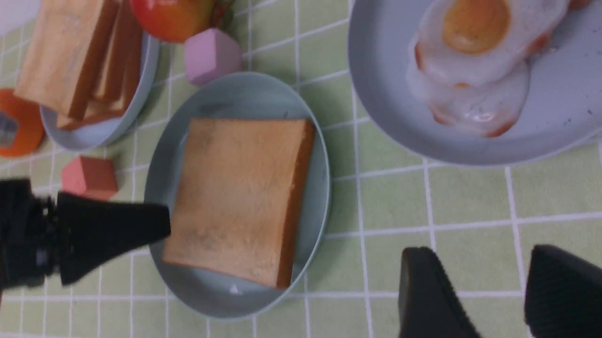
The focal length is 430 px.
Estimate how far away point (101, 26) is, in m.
0.413
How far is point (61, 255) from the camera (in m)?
0.270
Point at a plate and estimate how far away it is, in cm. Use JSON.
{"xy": [558, 122], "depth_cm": 24.3}
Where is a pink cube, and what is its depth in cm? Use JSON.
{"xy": [212, 50], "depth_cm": 34.9}
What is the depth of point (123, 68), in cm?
43.1
